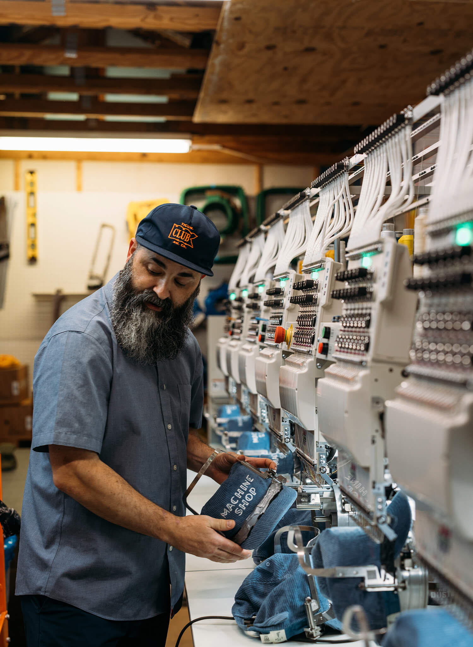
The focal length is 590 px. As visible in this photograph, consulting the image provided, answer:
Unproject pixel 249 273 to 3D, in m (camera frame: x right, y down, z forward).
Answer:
(0.10, -0.36, 4.30)

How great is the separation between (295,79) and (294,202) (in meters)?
2.27

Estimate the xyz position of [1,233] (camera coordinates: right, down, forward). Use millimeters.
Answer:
(-2913, -1110, 7348)

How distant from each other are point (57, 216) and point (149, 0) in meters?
4.01

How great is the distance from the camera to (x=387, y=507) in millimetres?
1674

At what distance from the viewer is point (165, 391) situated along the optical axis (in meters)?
2.03

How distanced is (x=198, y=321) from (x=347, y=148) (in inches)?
113

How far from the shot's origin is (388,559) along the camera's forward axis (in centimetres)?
152

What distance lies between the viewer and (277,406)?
2693 millimetres

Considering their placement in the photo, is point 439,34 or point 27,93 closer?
point 439,34

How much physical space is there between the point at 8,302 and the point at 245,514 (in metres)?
6.44

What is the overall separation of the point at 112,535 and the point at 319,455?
2.62 ft

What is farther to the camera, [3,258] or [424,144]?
[3,258]

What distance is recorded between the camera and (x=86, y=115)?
631 cm

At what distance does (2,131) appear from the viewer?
6027 mm

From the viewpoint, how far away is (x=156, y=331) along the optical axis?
1940 millimetres

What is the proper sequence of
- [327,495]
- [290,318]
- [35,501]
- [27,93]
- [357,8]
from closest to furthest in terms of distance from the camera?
[35,501] → [327,495] → [290,318] → [357,8] → [27,93]

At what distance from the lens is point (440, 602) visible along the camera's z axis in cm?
149

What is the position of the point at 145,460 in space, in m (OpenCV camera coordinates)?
(-0.29, 0.44, 1.89)

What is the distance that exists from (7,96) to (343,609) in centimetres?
734

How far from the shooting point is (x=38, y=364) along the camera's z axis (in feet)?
6.11

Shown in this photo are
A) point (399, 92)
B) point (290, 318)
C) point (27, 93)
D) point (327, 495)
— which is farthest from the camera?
point (27, 93)

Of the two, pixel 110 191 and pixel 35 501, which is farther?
pixel 110 191
